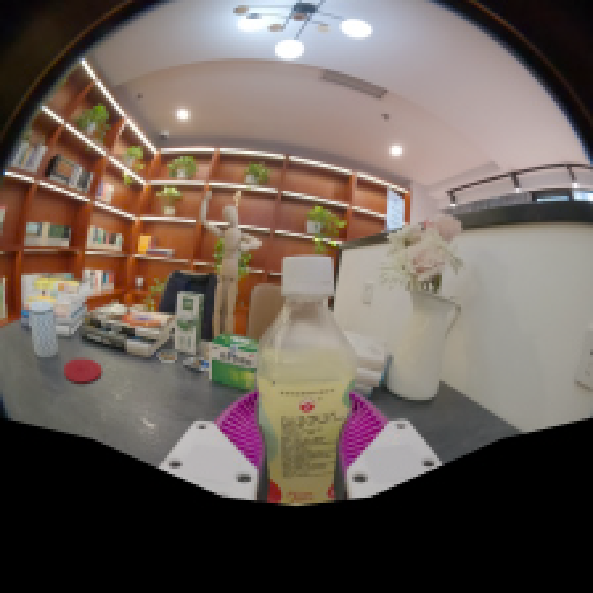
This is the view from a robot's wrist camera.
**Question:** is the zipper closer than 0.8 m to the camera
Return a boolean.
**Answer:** Not found.

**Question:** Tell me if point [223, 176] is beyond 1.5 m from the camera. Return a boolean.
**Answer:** True

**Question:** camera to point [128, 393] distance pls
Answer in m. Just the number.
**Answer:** 0.25

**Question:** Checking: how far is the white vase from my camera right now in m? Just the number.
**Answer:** 0.38

